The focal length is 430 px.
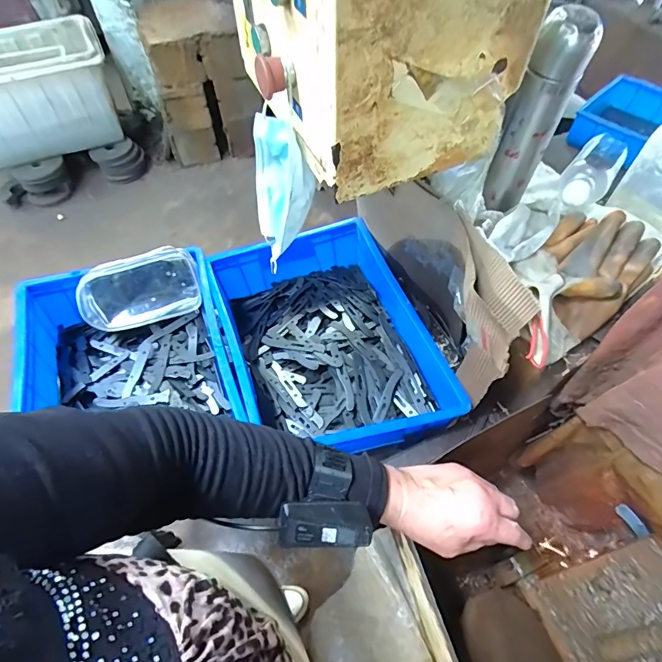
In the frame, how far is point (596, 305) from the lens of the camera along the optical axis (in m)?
0.49

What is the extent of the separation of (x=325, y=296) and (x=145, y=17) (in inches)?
71.32

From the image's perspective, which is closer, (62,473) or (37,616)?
(37,616)

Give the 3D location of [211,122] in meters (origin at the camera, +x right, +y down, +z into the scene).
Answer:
(-0.535, -0.931, 1.925)

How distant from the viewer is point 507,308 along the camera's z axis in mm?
489

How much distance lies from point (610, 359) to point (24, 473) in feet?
1.77

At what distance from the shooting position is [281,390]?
702 mm

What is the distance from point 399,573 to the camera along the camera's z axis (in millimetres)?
512

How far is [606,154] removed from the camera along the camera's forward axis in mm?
706

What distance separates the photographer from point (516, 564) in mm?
521

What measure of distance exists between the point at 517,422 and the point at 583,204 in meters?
0.31

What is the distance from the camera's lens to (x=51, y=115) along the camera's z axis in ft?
5.44

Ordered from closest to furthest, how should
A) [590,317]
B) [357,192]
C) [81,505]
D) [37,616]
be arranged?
[37,616] → [81,505] → [357,192] → [590,317]

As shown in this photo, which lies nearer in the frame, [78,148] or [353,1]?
[353,1]

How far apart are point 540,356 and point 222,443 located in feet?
1.19

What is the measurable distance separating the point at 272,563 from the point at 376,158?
3.570ft

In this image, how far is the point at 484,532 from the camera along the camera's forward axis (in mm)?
386

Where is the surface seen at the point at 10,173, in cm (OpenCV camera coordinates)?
(-129.1, -63.4, 173.4)

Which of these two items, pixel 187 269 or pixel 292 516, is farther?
pixel 187 269

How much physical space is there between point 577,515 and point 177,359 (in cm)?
64.8

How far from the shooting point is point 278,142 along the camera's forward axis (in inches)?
19.70

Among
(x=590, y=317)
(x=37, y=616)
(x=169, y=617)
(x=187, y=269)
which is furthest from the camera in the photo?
(x=187, y=269)

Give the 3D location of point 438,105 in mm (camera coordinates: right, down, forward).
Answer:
(99, -208, 396)
